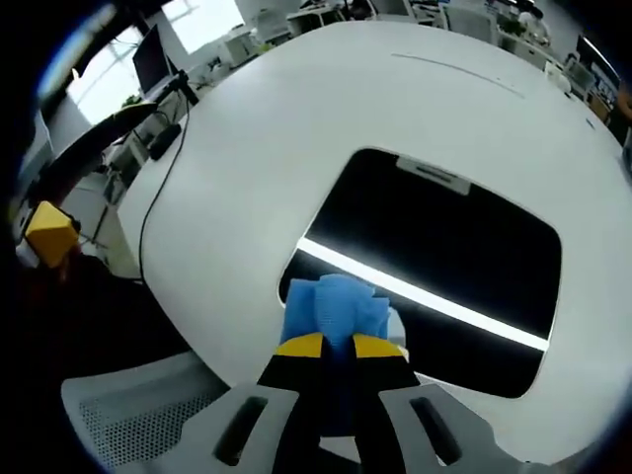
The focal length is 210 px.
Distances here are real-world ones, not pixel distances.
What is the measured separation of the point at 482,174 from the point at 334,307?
0.181 m

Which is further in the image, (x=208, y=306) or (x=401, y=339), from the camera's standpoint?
(x=208, y=306)

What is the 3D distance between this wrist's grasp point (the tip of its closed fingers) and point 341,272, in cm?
3.8

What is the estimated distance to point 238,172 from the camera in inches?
8.47

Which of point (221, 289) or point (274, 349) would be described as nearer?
point (274, 349)

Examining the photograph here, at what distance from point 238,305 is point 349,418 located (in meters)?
0.120

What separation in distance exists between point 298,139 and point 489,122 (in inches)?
9.72

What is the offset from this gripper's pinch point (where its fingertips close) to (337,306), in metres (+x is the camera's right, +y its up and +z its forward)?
(-0.007, 0.020, -0.018)

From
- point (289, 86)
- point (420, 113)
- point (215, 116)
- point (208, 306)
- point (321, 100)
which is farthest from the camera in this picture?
point (215, 116)

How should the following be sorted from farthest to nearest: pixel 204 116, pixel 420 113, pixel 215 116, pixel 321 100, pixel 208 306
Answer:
pixel 204 116 → pixel 215 116 → pixel 321 100 → pixel 420 113 → pixel 208 306

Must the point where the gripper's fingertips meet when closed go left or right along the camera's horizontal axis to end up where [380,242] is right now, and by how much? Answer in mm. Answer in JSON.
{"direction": "right", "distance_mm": 26}

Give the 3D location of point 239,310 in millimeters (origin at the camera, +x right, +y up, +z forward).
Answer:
(-73, -57, 153)

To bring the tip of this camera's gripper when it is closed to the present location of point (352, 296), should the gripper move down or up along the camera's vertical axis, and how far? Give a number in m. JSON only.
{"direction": "up", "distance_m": 0.024}

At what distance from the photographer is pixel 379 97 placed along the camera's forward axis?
0.221 m

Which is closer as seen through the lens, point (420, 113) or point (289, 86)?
point (420, 113)

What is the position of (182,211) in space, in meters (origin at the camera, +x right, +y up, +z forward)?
(-0.188, 0.038, 0.217)

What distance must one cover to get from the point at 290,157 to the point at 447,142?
0.548 feet

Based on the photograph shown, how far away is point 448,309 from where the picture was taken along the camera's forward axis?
0.387 feet

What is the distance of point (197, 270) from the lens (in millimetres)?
178

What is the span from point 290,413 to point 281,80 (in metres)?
0.453

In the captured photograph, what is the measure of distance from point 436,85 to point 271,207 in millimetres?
304

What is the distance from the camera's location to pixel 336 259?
148 mm

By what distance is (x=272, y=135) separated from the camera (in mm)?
228

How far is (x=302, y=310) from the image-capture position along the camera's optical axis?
121mm

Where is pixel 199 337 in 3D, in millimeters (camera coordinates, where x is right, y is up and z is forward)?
(-119, -88, 151)

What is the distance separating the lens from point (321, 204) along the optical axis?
173 mm

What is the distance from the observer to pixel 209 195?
0.213m
